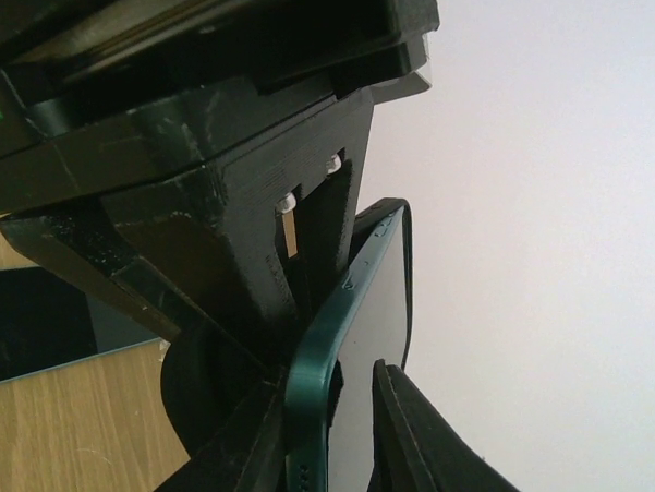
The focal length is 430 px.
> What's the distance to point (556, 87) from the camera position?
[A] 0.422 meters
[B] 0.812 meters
[A] 0.422 meters
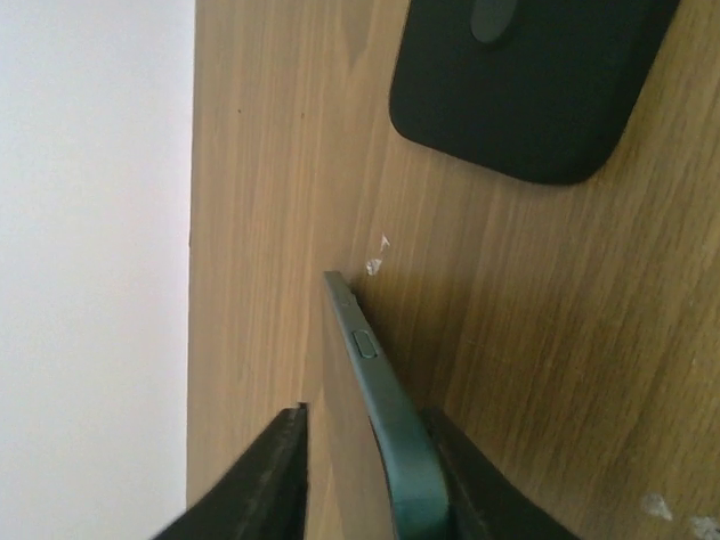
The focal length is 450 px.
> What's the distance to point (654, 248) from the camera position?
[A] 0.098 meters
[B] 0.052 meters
[A] 0.098 meters
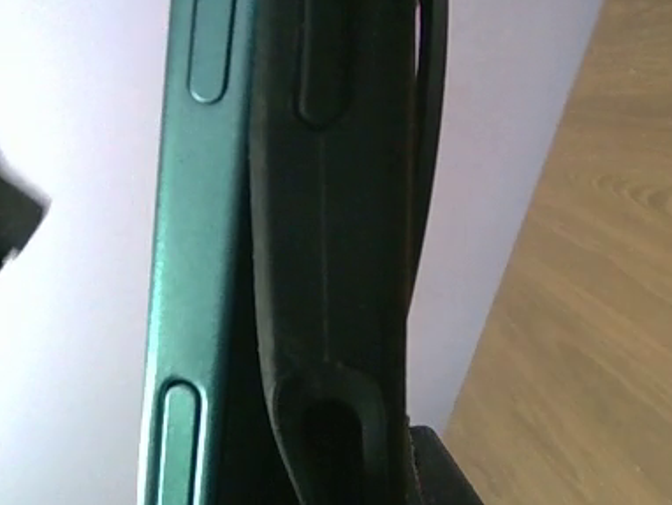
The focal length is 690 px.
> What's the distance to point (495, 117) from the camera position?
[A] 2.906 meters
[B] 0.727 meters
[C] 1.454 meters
[B] 0.727 meters
